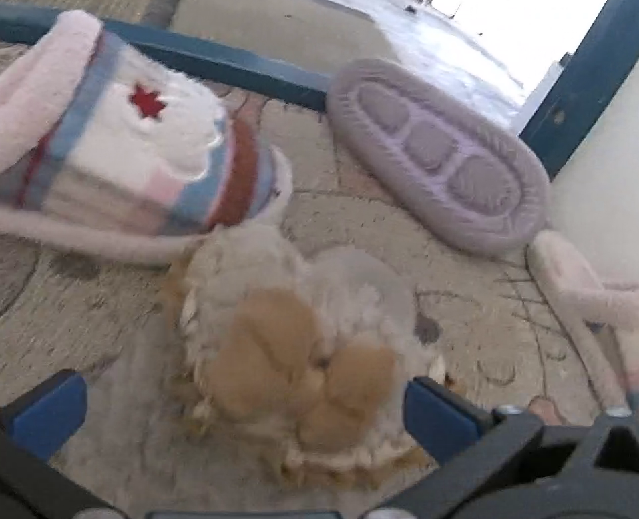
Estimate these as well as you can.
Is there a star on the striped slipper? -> Yes, a red one.
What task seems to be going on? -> The gripper seems to be reaching for a fluffy cream and tan item on the floor.
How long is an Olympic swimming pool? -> An Olympic swimming pool is 50 metres long.
Estimate the distance from the camera to the purple slipper seen at (434, 156). -> 397 millimetres
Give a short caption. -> Gripper over a fluffy item among slippers
Looking at this photo, is pixel (225, 481) farther from the camera than the pink striped slipper seen at (81, 142)? -> no
In this picture, how far from the camera is the blue door sill seen at (207, 60)? -> 429 millimetres
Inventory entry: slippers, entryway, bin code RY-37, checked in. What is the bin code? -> The bin code is RY-37.
Depth reading at the spot seen at (295, 342)? -> 167 millimetres
